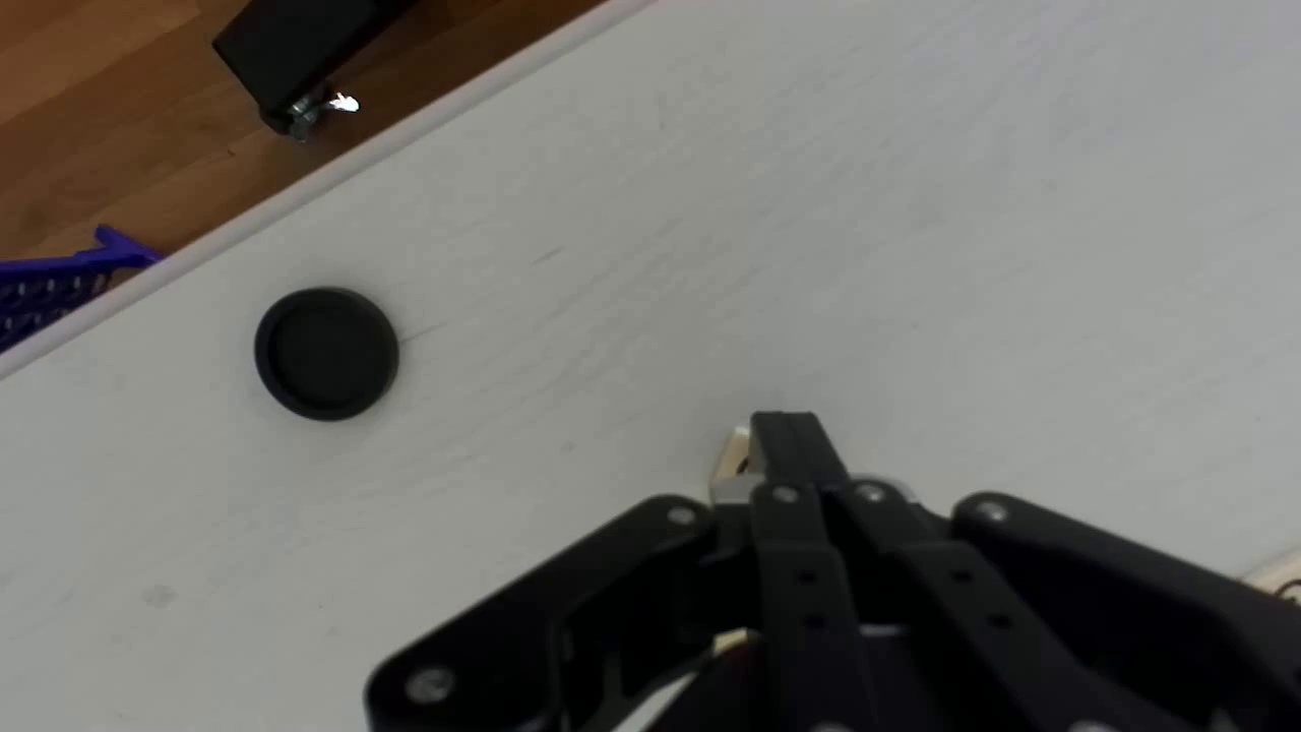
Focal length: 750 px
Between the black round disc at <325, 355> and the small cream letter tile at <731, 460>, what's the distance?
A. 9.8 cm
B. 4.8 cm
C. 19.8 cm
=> A
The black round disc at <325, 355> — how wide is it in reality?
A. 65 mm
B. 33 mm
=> B
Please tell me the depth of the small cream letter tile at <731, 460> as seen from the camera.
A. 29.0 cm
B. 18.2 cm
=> B
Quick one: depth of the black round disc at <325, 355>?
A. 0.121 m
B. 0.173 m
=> B
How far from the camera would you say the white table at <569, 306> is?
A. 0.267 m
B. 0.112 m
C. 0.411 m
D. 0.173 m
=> D
